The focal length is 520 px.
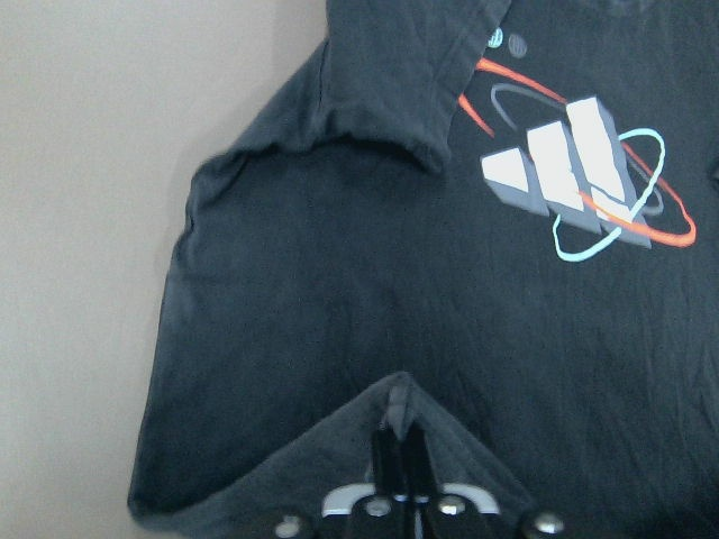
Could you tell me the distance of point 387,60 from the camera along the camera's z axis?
0.309 meters

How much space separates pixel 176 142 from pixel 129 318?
0.338 ft

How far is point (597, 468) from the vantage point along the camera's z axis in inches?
12.49

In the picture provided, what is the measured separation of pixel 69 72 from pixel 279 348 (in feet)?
0.625

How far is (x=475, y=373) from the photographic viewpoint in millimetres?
302

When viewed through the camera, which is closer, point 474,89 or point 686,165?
point 474,89

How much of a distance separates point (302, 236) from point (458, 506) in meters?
0.205

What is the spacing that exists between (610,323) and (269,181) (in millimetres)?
235

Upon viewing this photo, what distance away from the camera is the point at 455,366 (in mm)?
300

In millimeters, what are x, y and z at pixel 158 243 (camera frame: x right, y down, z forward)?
(-109, -16, 283)

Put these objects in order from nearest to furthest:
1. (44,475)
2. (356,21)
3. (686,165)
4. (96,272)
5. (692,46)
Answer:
(44,475)
(96,272)
(356,21)
(686,165)
(692,46)

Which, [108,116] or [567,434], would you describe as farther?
[567,434]

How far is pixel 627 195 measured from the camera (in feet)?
1.204

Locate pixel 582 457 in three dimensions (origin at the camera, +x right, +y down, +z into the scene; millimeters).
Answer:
(135, 112, 316)

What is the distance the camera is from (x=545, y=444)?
0.309m

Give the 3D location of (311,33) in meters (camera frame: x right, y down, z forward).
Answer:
(-0.031, -0.155, 0.339)

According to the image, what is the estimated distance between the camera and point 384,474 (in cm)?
13.2

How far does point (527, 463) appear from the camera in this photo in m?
0.302

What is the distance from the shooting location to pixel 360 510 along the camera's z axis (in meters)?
0.112

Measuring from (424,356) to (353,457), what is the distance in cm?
13.1

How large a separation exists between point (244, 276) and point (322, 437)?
0.414 ft

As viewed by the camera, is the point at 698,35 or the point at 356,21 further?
the point at 698,35

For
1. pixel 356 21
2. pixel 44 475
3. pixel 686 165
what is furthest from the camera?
pixel 686 165
